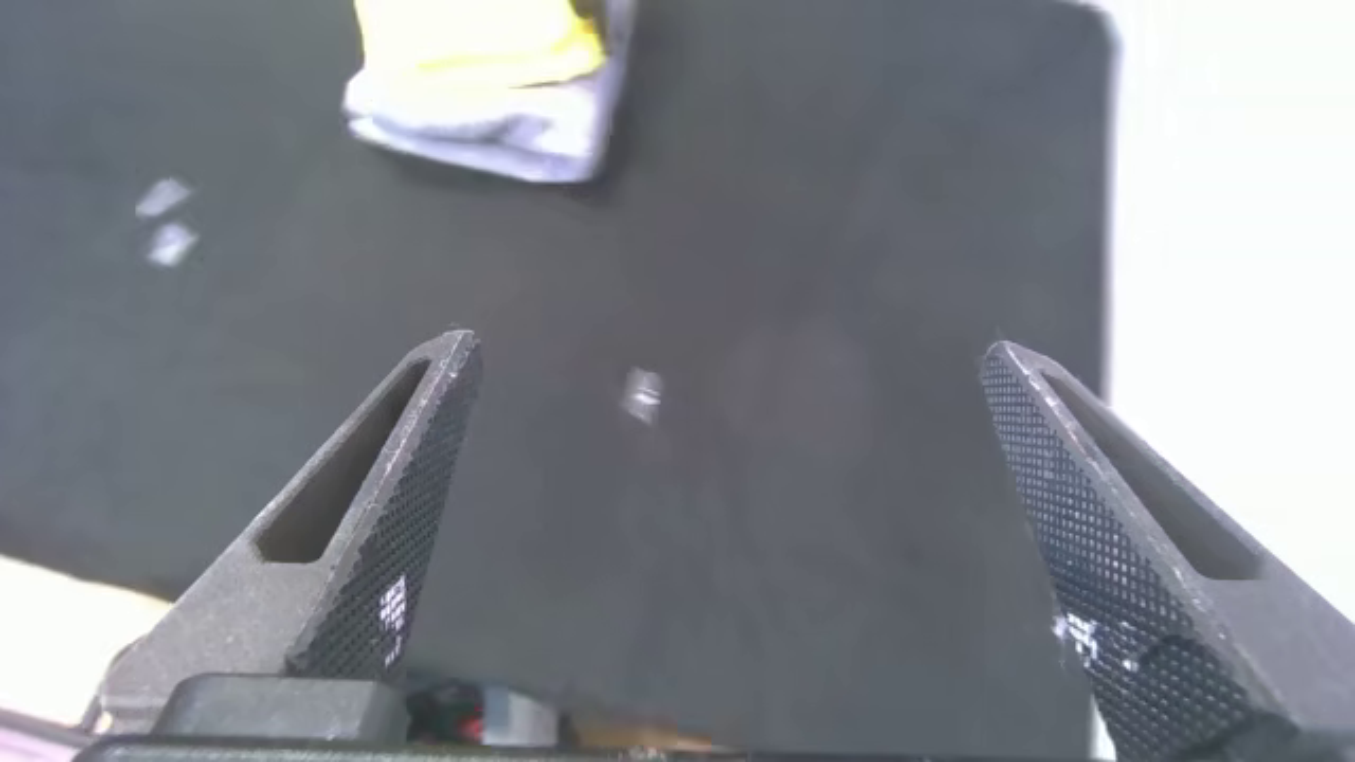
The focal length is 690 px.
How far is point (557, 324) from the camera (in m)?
0.426
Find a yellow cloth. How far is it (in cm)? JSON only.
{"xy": [445, 45], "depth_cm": 41.7}
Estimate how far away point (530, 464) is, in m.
0.397
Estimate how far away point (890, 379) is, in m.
0.428
